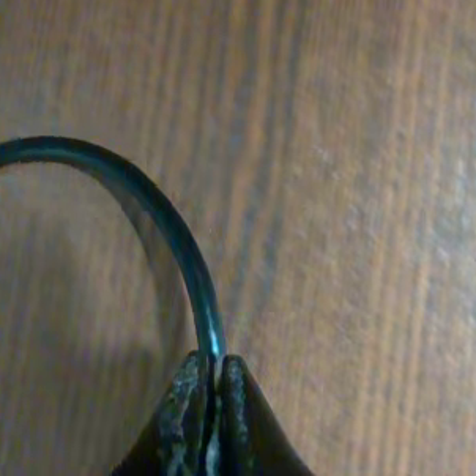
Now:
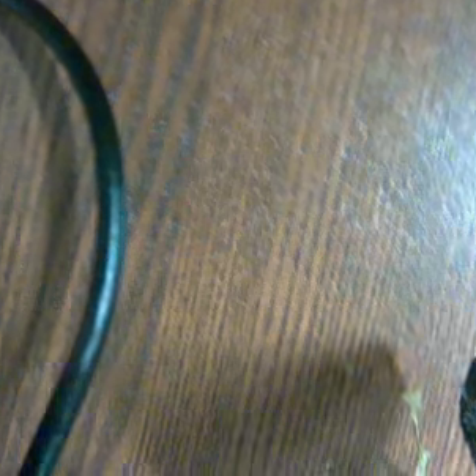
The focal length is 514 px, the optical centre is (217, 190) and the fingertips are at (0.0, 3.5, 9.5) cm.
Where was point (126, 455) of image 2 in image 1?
out of view
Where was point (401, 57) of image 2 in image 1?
out of view
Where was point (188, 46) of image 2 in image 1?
[260, 186]
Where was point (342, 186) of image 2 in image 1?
[429, 318]
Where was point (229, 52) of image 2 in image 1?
[300, 189]
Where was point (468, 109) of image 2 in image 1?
out of view
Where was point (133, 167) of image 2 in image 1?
[221, 309]
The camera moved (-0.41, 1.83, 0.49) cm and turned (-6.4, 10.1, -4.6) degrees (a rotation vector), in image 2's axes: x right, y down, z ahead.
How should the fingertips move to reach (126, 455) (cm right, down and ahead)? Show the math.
Match in image 1: out of view, so can't triangulate
Depth by eye: about 11.6 cm
Right of the camera = (x - centre x) * depth / focal length = (126 - 217) * 11.6 / 514 = -2.1 cm
Down from the camera = (y - centre y) * depth / focal length = (455 - 190) * 11.6 / 514 = 6.0 cm
From the fingertips = (right, down, depth) - fingertips = (-2.1, 6.0, 11.6) - (0.0, 3.5, 9.5) = (-2.1, 2.5, 2.1) cm
Between the fingers? no
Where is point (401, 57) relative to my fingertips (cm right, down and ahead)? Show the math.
Match in image 1: out of view, so can't triangulate
Depth by eye: about 11.5 cm
Right of the camera = (x - centre x) * depth / focal length = (401 - 217) * 11.5 / 514 = 4.1 cm
Down from the camera = (y - centre y) * depth / focal length = (57 - 190) * 11.5 / 514 = -3.0 cm
From the fingertips = (right, down, depth) - fingertips = (4.1, -3.0, 11.5) - (0.0, 3.5, 9.5) = (4.1, -6.5, 2.0) cm
Between the fingers? no
